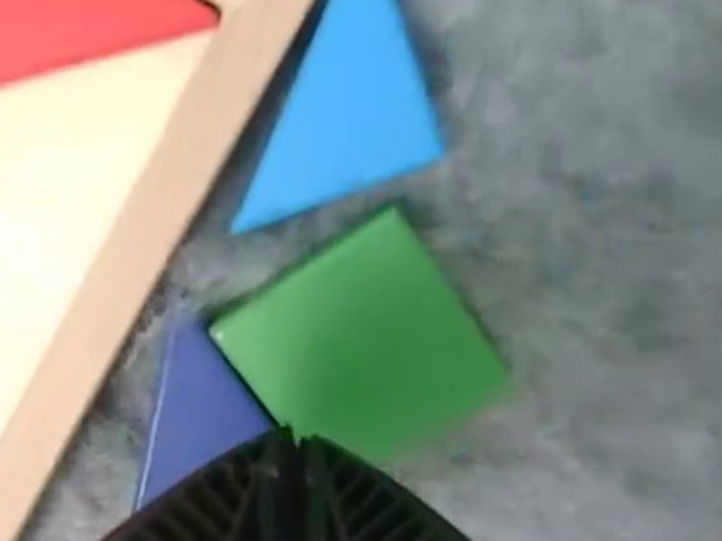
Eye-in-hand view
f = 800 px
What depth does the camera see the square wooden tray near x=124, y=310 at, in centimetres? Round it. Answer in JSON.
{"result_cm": 12}

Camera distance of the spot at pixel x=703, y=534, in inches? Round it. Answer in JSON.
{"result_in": 5}

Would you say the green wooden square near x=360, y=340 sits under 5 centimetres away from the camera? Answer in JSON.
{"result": false}

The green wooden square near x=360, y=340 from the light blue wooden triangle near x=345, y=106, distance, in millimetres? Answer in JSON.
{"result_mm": 35}

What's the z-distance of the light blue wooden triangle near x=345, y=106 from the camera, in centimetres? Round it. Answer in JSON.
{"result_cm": 11}

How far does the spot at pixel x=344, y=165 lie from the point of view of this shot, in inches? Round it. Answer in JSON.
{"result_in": 5}

